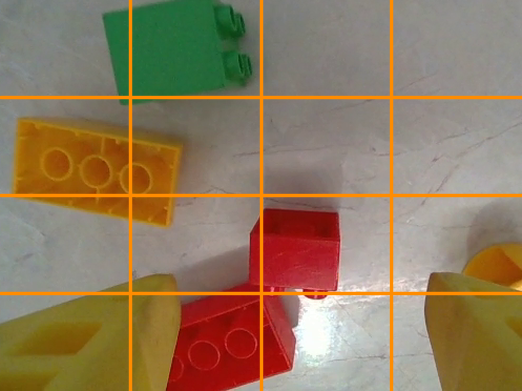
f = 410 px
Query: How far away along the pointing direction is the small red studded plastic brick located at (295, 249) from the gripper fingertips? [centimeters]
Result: Approx. 4.4 centimeters.
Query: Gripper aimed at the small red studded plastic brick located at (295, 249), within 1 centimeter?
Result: No.
